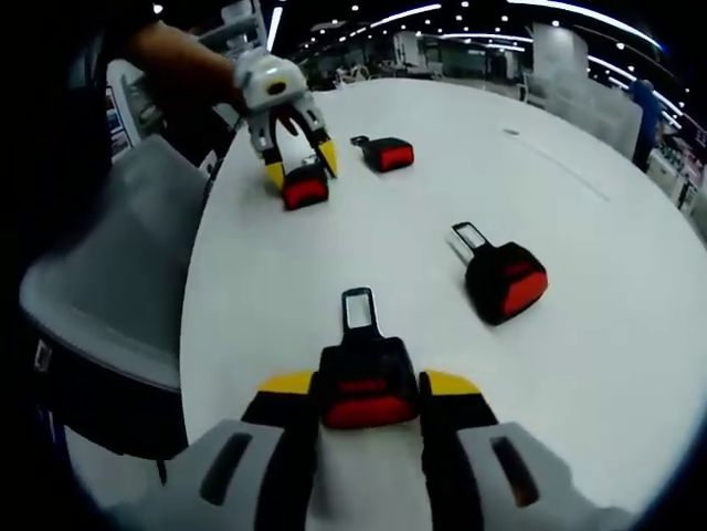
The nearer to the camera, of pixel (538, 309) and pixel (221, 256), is pixel (538, 309).
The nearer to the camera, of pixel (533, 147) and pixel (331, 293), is pixel (331, 293).
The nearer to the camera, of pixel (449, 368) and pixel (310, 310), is pixel (449, 368).
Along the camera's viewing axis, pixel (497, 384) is 108 mm out.
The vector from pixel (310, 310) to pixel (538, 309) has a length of 167 mm.
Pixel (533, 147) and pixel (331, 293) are 441 mm apart.
